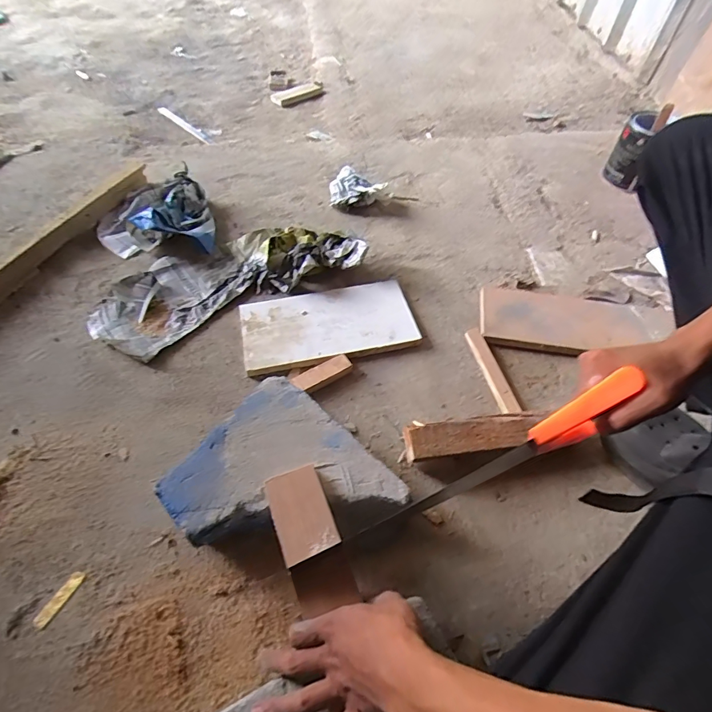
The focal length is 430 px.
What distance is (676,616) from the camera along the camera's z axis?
264 mm

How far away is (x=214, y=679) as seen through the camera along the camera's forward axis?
0.430 metres

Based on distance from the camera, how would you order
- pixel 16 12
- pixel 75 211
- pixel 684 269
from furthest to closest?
pixel 16 12 → pixel 75 211 → pixel 684 269

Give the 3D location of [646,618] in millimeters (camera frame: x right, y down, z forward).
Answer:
(182, 164, 271)

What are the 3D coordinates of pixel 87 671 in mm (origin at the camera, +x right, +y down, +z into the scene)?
(-268, 316, 432)

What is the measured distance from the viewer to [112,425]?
1.944 feet

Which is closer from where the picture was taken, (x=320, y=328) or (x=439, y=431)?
(x=439, y=431)

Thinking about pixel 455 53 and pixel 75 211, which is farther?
pixel 455 53

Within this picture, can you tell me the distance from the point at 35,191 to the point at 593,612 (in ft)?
3.667

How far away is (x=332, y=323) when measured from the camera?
0.694 m

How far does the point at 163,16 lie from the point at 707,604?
2.152m

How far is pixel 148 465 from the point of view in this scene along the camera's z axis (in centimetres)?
55.6

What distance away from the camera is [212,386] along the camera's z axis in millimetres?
632

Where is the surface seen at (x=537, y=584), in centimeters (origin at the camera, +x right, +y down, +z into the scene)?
(20.5, 25.8, 48.8)

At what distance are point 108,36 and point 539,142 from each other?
55.63 inches

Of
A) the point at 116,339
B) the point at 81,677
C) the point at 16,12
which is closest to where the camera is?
the point at 81,677

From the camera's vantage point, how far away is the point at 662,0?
4.364 ft

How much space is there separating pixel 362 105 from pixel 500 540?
123.1cm

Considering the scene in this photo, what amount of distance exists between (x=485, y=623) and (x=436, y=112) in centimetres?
128.4

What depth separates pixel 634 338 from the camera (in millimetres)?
678

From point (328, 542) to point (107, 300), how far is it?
21.54 inches

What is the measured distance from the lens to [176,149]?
3.292 feet

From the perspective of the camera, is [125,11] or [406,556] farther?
[125,11]
